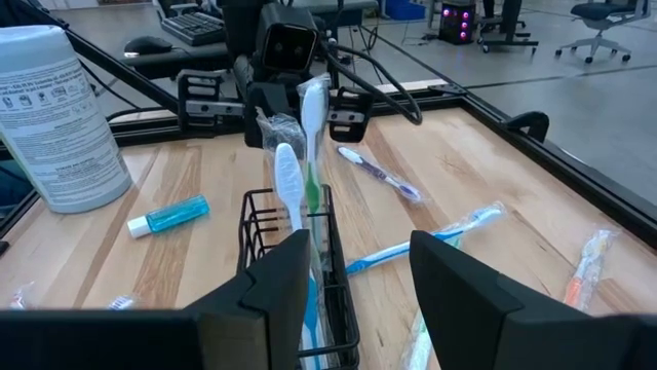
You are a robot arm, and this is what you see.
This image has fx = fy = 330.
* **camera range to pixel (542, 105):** 2797 mm
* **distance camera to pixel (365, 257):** 343 mm
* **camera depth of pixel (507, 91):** 3061 mm
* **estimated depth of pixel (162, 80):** 900 mm
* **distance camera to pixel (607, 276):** 320 mm
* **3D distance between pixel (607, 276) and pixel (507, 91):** 3216 mm
